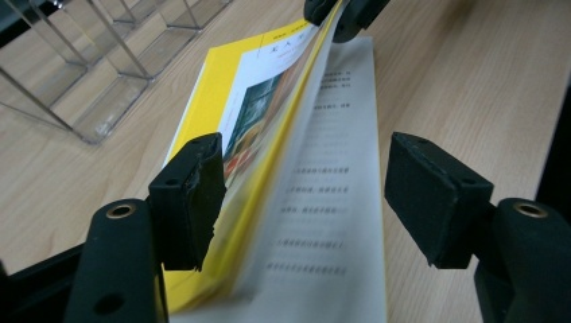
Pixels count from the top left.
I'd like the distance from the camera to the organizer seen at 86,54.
~336 mm
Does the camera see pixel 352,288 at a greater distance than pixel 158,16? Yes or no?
No
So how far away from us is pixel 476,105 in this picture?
~195 mm
